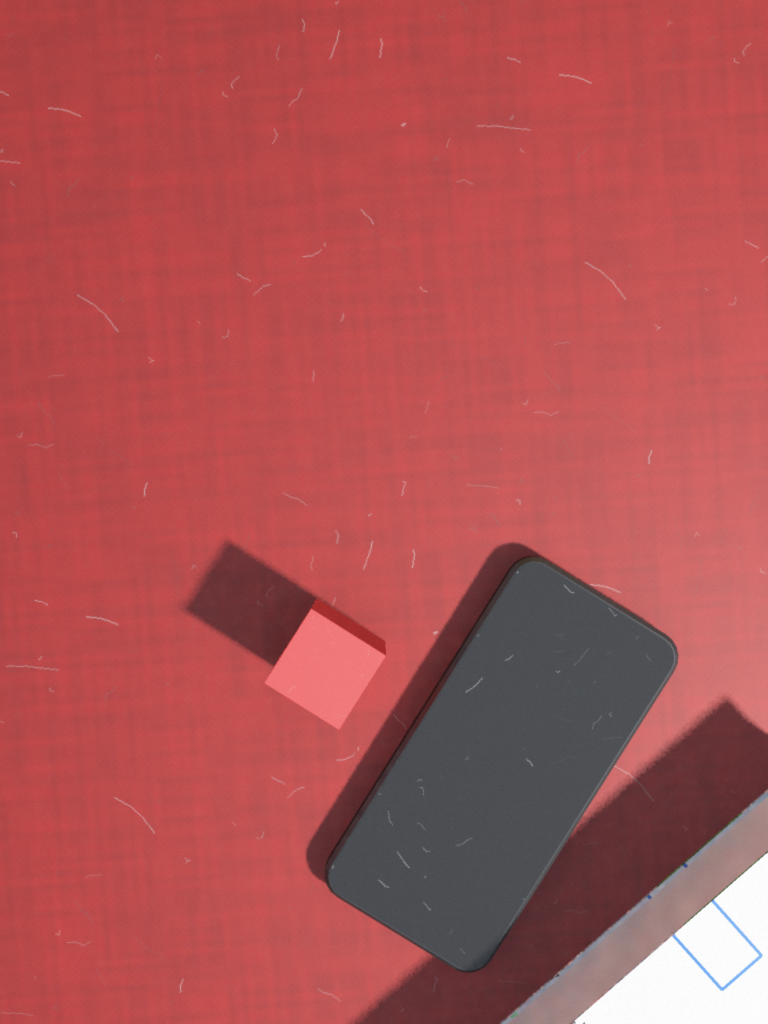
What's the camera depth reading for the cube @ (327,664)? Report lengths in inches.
12.9
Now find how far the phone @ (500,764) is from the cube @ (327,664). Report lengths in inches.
3.0
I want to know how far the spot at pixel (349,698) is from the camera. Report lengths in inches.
12.9
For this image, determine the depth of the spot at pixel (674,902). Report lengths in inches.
13.6
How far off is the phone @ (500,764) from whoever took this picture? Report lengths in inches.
13.8
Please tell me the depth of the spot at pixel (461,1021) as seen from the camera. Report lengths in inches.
14.3
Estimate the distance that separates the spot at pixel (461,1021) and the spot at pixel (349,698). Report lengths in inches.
5.3
